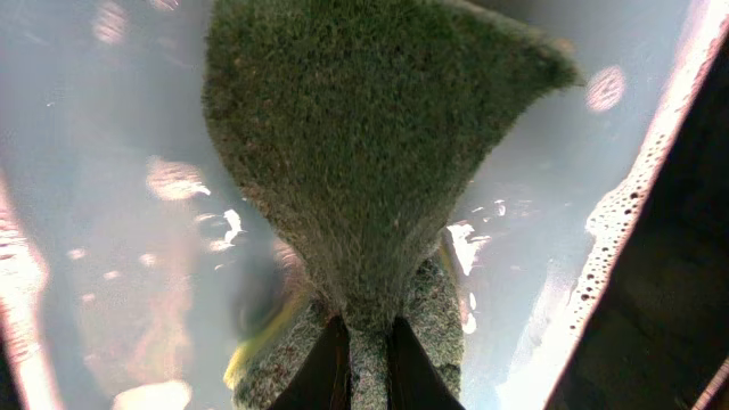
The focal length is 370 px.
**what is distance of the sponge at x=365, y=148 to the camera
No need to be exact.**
8 centimetres

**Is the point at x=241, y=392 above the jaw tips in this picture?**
no

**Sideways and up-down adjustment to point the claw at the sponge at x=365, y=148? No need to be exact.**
0 centimetres right, then 5 centimetres up

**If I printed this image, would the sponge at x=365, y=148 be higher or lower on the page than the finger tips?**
higher

